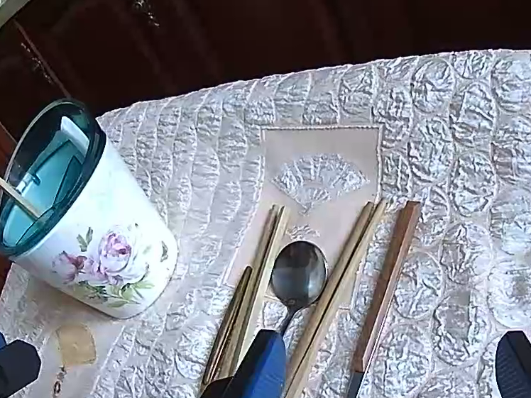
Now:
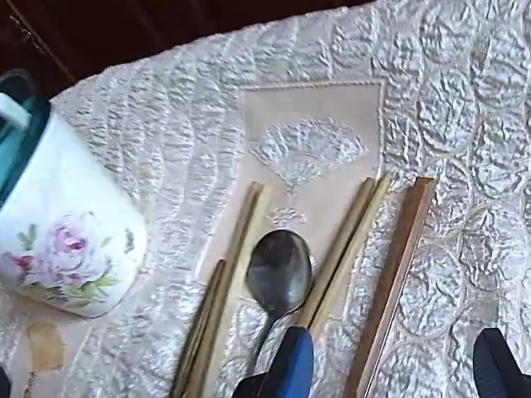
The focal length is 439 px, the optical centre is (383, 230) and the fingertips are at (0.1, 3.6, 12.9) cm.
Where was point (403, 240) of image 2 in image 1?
[396, 248]
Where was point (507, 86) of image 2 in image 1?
[477, 130]
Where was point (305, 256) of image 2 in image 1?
[321, 260]
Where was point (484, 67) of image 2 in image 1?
[460, 115]
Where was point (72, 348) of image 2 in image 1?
[104, 344]
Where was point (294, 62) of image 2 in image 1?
[308, 109]
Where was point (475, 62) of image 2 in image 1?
[453, 112]
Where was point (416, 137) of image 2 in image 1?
[406, 170]
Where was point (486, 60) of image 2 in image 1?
[461, 110]
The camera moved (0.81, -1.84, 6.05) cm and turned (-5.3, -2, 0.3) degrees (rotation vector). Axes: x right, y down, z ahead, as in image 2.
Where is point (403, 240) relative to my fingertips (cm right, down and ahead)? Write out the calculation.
In image 1: (396, 248)
Lens distortion: small
Corrected for the turn = (396, 248) rotated by (5.3, 2, -0.3) degrees = (411, 207)
Parallax in y = 207 − 240 = -33 px
Pixels from centre = 207 − 230 = -23 px
Depth = (focal length × move down − pixels from centre × move ahead) ÷ parallax = (439 × (-1.84) − (-23) × 6.05) ÷ (-33) = (-807.76 − (-139.15)) ÷ (-33) = -668.61 ÷ (-33) = 20.3 cm
Right of the camera = (x − centre x) × depth ÷ focal length = (403 − 383) × 20.3 ÷ 439 = 0.9 cm
Down from the camera = (y − centre y) × depth ÷ focal length = (240 − 230) × 20.3 ÷ 439 = 0.5 cm
From the fingertips = (right, down, depth) − fingertips = (0.9, 0.5, 20.3) − (0.1, 3.6, 12.9) = (0.8, -3.1, 7.4) cm
Between the fingers? no
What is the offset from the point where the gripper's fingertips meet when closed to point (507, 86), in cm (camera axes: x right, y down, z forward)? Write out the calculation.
In image 1: (477, 130)
Lens distortion: too large to triangulate
Estimated depth ≈ 20.3 cm
Right of the camera ≈ 6.1 cm
Down from the camera ≈ -7.2 cm
From the fingertips = (right, down, depth) − fingertips = (6.1, -7.2, 20.3) − (0.1, 3.6, 12.9) = (6.0, -10.8, 7.4) cm
Between the fingers? no
